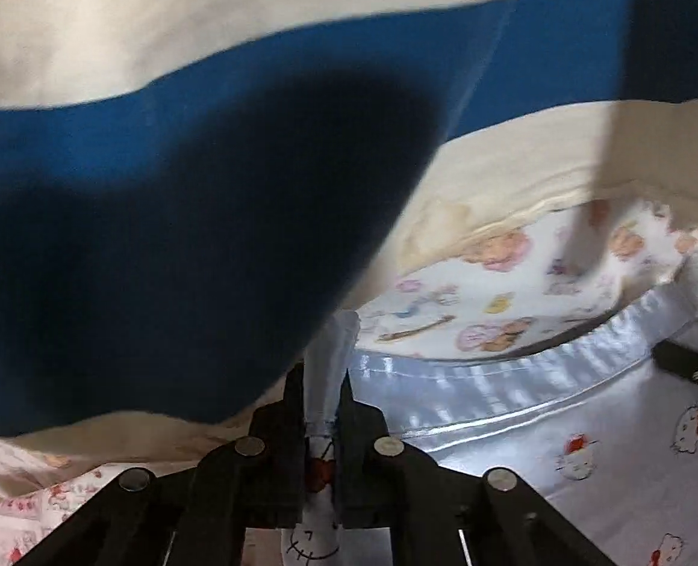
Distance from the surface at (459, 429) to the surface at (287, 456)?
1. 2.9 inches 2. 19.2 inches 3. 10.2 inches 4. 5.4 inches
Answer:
4
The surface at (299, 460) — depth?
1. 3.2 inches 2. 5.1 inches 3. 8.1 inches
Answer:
1
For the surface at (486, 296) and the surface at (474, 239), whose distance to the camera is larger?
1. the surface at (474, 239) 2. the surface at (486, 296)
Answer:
2
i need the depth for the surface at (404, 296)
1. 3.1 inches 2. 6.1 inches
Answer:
2
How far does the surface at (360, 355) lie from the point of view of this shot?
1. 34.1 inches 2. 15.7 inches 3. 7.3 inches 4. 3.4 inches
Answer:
3
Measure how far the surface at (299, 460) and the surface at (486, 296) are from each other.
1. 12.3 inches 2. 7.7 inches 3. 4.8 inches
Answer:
3
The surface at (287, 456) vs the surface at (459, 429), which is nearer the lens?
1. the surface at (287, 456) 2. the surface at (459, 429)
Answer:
1
